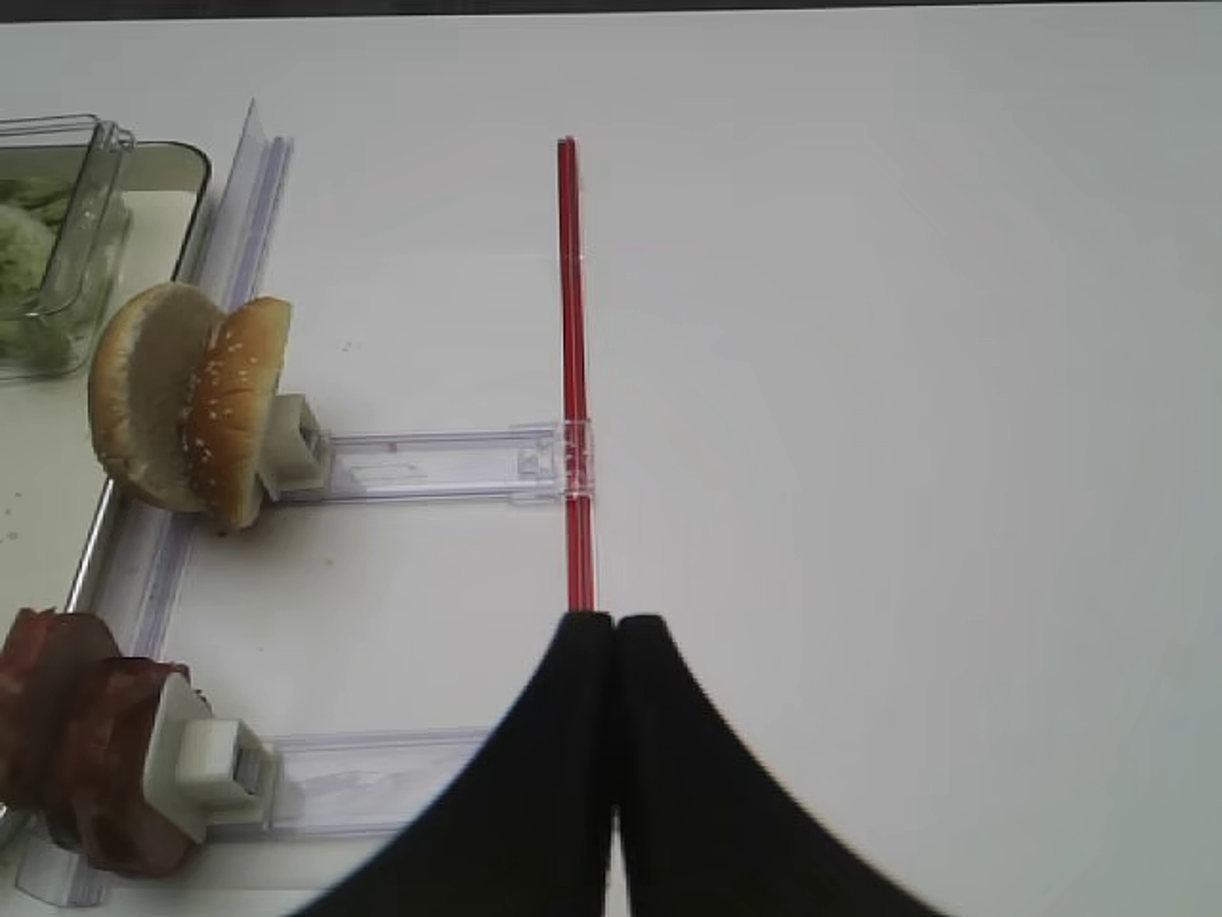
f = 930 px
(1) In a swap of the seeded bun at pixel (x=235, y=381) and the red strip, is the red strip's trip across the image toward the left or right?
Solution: Left
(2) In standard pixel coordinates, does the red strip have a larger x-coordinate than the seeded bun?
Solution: Yes
